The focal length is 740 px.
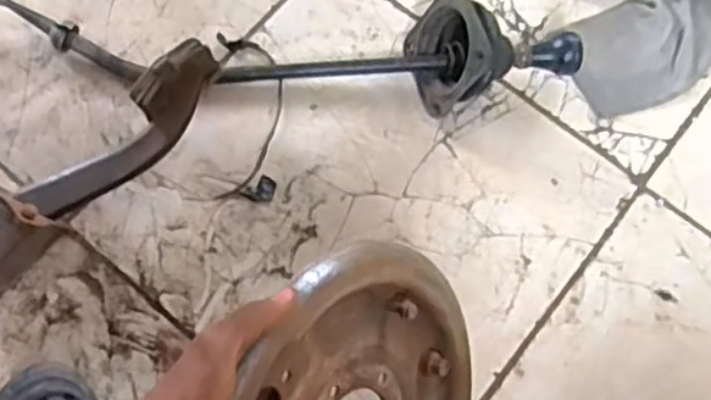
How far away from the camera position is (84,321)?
26.49 inches

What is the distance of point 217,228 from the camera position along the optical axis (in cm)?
70.8

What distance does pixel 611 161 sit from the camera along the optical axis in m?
0.766

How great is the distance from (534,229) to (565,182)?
5.8 centimetres

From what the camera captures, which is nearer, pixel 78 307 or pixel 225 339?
pixel 225 339

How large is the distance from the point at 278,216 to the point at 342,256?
0.225m

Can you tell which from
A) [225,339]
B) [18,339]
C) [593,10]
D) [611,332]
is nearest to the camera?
[225,339]

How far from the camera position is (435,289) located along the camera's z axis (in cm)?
59.2

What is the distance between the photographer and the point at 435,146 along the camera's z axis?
2.469 feet

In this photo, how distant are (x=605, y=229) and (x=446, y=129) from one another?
0.178m

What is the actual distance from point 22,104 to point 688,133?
26.28 inches

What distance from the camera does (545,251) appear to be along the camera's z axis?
0.735m

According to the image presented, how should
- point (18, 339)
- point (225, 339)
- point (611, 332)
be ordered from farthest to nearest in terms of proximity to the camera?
point (611, 332) → point (18, 339) → point (225, 339)

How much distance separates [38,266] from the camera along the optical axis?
682mm

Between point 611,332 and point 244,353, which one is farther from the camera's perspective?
point 611,332

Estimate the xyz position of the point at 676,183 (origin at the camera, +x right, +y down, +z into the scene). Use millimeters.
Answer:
(307, -17, 764)

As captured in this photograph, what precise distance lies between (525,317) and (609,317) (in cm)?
7.9

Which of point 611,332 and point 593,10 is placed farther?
point 593,10

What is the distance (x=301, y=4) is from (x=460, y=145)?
220mm

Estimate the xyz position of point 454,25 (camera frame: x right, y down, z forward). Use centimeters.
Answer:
(9.5, -17.2, 74.4)

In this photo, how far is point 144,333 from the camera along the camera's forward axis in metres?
0.676

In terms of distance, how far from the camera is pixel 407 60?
2.490 feet

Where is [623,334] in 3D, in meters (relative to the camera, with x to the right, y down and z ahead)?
(0.245, 0.124, 0.726)
